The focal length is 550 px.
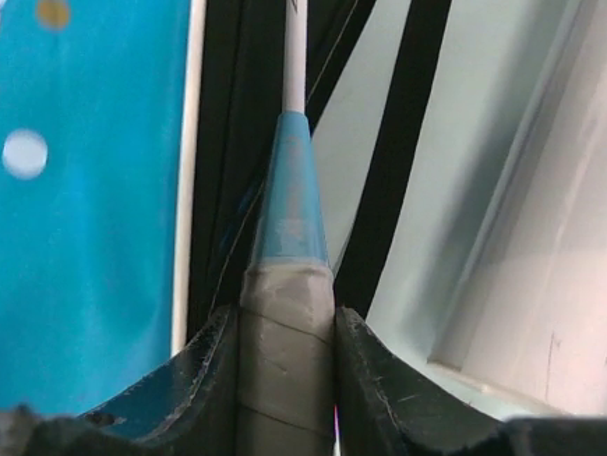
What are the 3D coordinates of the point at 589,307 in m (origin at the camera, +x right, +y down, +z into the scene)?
(0.095, 0.027, 0.181)

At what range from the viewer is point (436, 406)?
8.1 centimetres

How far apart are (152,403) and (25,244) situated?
0.10m

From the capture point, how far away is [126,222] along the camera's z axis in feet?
0.55

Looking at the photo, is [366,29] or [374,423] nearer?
[374,423]

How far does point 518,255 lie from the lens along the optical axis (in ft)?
0.63

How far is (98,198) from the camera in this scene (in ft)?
0.55

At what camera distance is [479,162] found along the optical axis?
252 millimetres

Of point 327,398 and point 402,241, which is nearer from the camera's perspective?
point 327,398

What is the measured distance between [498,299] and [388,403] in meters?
0.12

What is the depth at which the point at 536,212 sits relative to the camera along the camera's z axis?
0.645 feet

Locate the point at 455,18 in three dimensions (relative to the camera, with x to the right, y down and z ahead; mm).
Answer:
(72, -100, 267)

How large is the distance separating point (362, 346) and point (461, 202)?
0.15 metres

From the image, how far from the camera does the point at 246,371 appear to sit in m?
0.12

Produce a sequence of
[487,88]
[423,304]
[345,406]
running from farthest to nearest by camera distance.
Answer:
[487,88] > [423,304] > [345,406]

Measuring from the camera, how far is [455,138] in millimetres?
254

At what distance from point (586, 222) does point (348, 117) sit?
11.1cm

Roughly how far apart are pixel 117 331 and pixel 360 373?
0.09 m

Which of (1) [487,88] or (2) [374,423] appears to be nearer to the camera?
(2) [374,423]

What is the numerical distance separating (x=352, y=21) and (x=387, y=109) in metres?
0.04

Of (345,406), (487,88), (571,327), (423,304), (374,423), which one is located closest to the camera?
(374,423)

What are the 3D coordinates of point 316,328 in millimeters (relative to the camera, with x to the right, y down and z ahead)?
(3, 23, 122)

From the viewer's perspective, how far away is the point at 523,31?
26.7 centimetres
